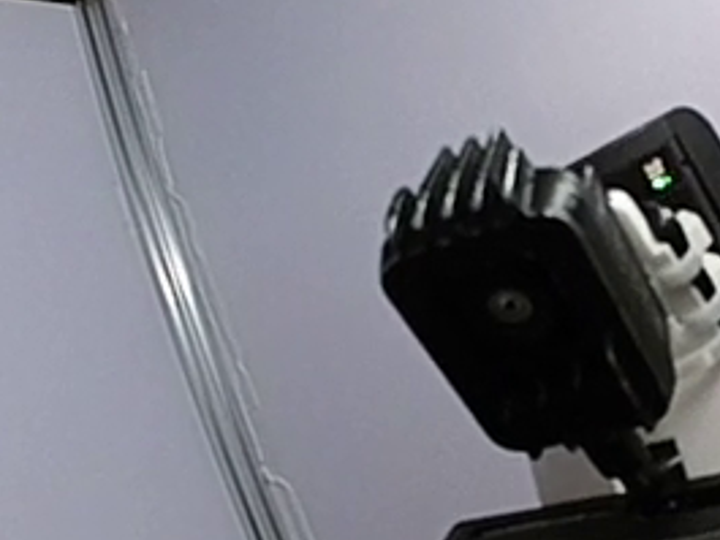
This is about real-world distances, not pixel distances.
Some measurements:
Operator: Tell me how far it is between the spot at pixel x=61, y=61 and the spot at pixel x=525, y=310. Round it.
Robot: Approx. 95 cm
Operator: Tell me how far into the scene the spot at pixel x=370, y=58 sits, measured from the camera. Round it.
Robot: Approx. 84 cm
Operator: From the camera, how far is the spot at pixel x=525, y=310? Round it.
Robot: Approx. 14 cm
